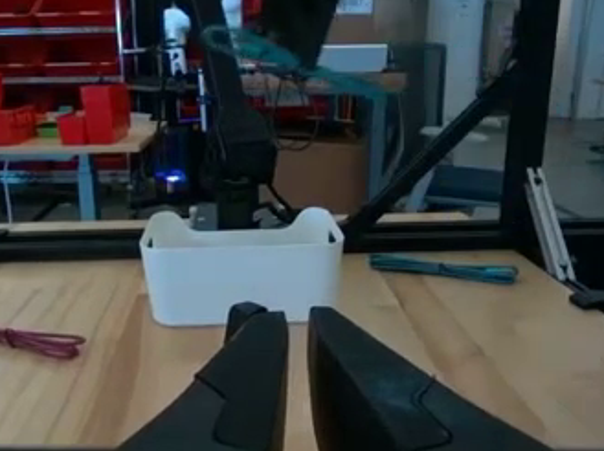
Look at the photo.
the white bin near 239,264 fingertip range: 440 millimetres
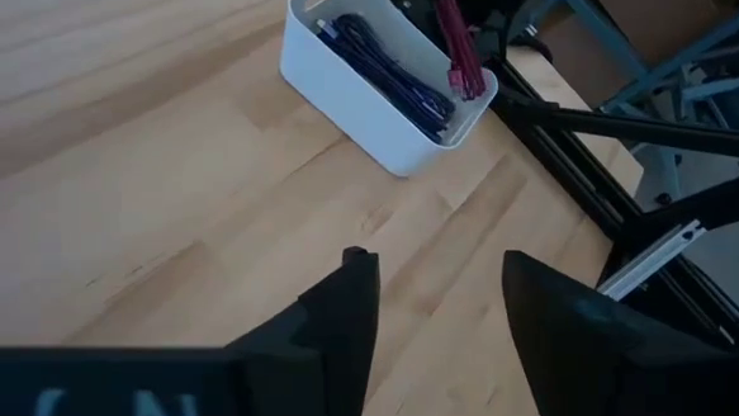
the bin near 366,121 fingertip range: 292 millimetres
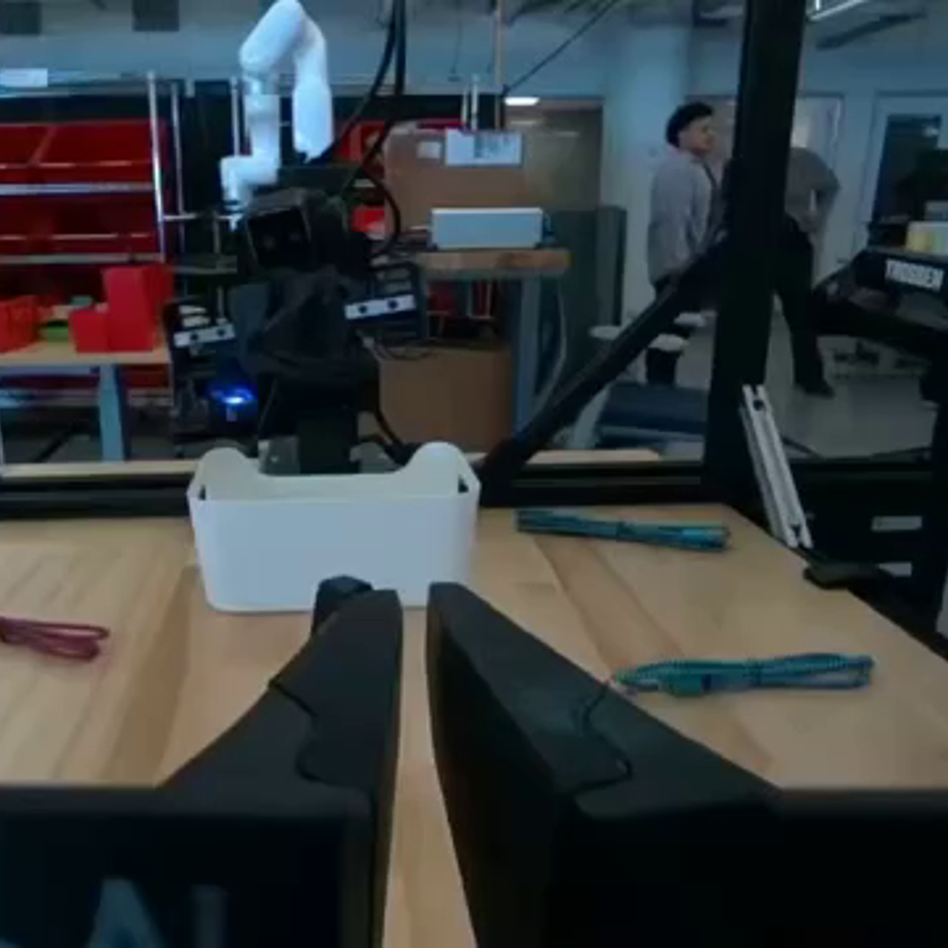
the bin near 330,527 fingertip range: 442 millimetres
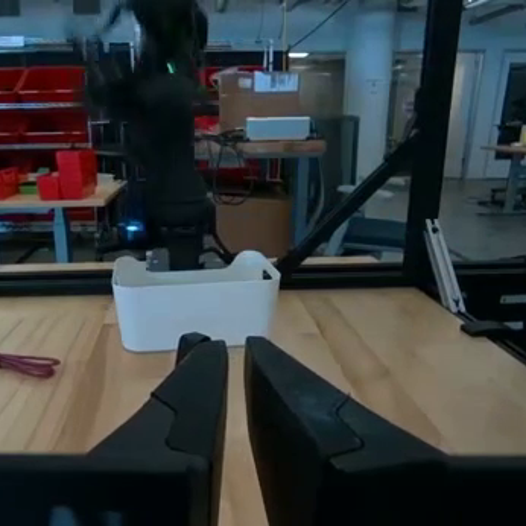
the tray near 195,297 fingertip range: 440 millimetres
